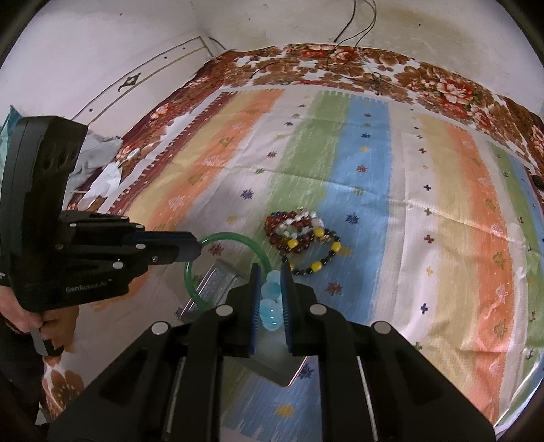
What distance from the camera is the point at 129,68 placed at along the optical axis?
0.625 metres

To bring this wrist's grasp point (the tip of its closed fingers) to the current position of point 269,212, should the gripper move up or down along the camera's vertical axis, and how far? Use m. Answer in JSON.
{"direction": "up", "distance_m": 0.050}

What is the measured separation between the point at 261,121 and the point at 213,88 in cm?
44.1

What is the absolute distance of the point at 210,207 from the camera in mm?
374

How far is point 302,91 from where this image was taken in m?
0.589

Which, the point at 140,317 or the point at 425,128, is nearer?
the point at 140,317

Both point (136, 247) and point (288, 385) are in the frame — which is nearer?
point (136, 247)

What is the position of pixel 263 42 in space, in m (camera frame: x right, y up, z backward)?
(-0.048, 1.001, -0.859)

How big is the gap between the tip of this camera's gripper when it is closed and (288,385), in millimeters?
121

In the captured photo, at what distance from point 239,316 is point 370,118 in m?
0.563

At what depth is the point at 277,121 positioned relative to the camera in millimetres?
499

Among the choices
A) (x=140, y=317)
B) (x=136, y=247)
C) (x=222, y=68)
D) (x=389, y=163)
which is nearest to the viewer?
(x=136, y=247)

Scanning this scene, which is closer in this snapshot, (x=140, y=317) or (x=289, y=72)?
(x=140, y=317)

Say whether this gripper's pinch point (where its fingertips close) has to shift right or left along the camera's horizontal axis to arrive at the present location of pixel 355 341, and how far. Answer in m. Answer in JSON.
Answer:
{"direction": "right", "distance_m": 0.030}

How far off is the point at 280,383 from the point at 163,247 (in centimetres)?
16.0

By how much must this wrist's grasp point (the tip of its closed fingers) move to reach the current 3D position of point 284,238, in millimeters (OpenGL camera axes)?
(18, 9, -191)

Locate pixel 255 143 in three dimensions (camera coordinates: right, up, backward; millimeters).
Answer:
(-37, 177, -461)

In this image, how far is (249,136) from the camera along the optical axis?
48.2 cm

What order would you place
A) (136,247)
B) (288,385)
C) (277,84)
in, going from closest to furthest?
(136,247) → (288,385) → (277,84)

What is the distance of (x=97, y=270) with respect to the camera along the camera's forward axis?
0.261 ft

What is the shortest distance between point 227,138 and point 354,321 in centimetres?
48.0

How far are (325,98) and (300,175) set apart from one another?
346 millimetres

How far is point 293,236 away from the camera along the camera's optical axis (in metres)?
0.316

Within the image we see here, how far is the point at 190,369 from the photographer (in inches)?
1.88

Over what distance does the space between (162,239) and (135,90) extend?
1.024 metres

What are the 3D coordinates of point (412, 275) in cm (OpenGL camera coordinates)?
(20.2, -7.9, -24.3)

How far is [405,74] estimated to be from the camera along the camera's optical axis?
0.563m
